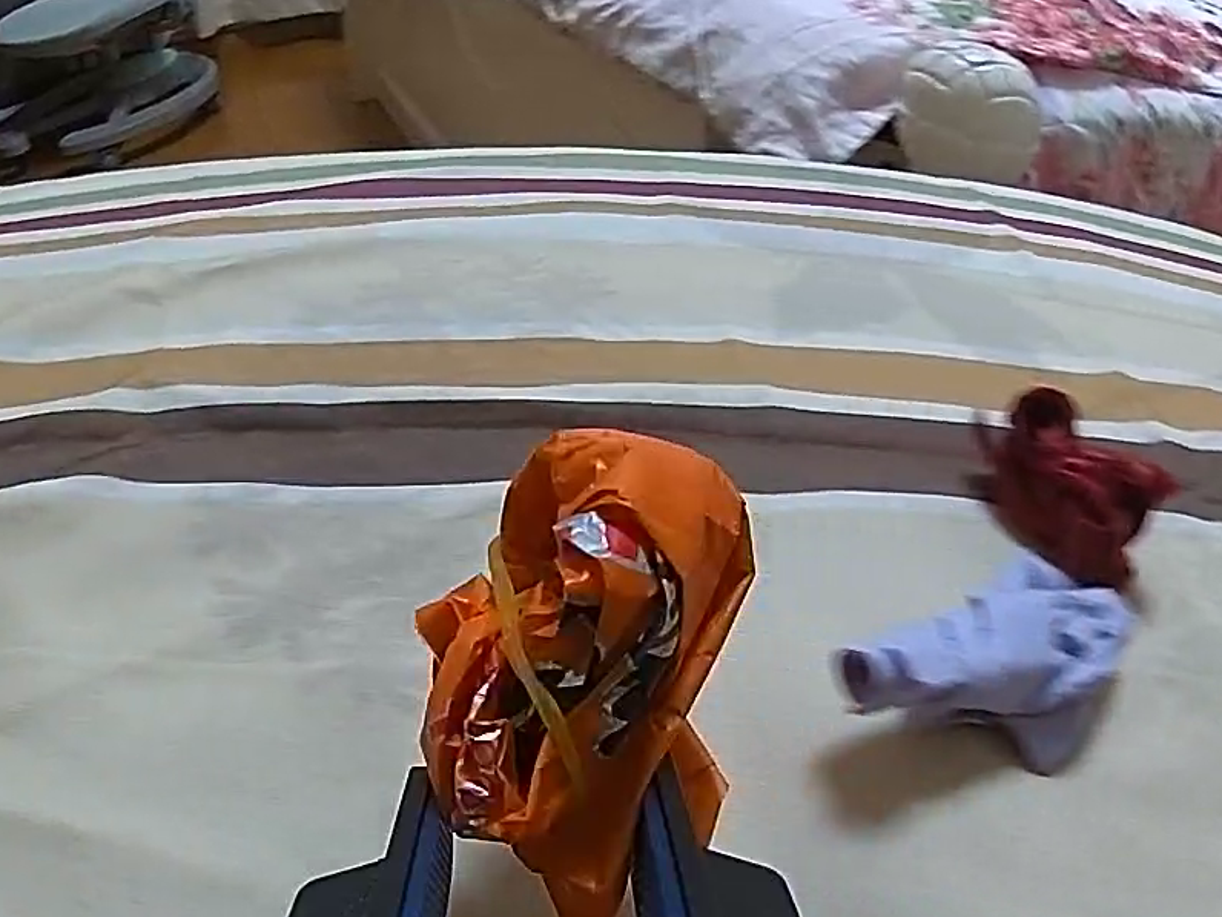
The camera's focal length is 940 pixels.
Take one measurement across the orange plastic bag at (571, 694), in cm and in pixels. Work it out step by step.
Physical size ≈ 5.4 cm
Endpoints: (547, 890), (605, 430)
Apparent size = √((605 − 547)² + (890 − 430)²) = 464 px
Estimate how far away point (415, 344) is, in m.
0.250
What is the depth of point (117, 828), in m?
0.152
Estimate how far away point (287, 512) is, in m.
0.206
